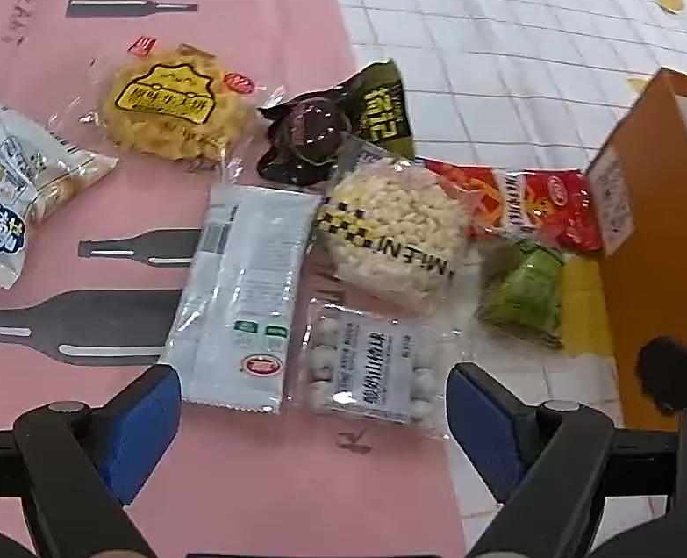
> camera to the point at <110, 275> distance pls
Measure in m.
0.324 m
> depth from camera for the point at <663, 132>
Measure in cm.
33.7 cm
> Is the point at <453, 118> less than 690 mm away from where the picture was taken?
yes
